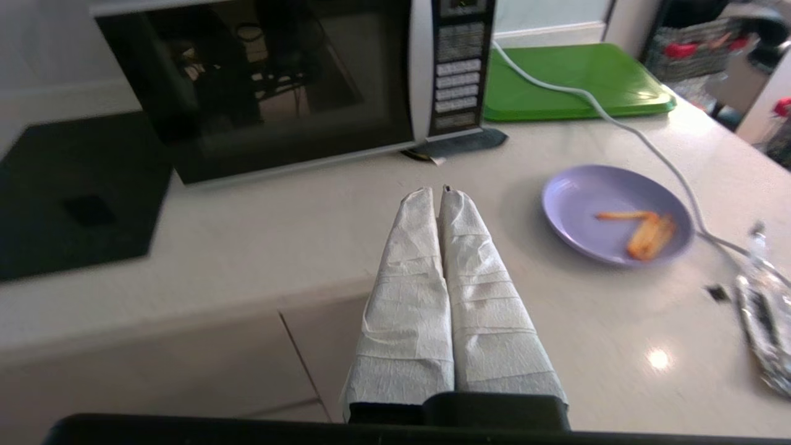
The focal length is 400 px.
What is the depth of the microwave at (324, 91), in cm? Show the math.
Actual size ≈ 47.2 cm
Edges: (134, 91), (483, 91)
Apparent size = 483 − 134 = 349 px
Depth = focal length × actual size / apparent size = 400 × 47.2 / 349 = 54.1 cm
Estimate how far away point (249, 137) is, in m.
0.56
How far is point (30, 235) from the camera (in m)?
0.61
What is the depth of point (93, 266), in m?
0.55
